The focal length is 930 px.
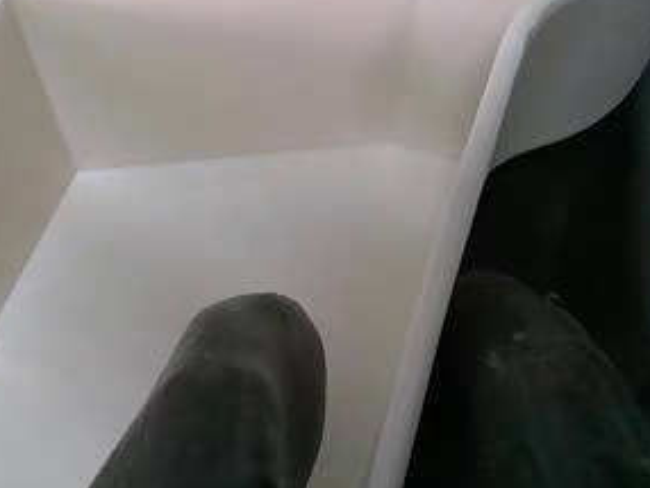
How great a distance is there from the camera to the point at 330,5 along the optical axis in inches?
4.82

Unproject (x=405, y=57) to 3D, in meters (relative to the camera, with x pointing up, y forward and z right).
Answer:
(0.026, 0.130, 0.011)

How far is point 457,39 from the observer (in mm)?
127

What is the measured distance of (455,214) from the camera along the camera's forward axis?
10.1cm

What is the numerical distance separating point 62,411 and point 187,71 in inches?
1.98

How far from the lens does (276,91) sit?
135mm

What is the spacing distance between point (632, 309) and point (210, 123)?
2.60 inches

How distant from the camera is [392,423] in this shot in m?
0.08

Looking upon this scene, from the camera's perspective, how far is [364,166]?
0.465 ft

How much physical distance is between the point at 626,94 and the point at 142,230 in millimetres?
75

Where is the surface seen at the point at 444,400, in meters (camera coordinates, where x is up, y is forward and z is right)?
(-0.014, 0.083, 0.010)

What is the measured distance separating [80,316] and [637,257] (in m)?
0.08

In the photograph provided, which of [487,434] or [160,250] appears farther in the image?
[160,250]

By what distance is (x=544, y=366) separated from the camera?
0.07m

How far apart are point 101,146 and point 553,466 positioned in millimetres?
98

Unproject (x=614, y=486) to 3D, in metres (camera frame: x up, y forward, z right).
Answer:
(-0.016, 0.063, 0.019)

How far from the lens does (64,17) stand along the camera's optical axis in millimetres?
123

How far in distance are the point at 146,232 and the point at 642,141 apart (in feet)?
0.24

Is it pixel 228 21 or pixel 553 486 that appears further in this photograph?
pixel 228 21

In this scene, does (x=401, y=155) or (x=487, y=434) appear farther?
(x=401, y=155)

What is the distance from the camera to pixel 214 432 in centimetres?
6.6
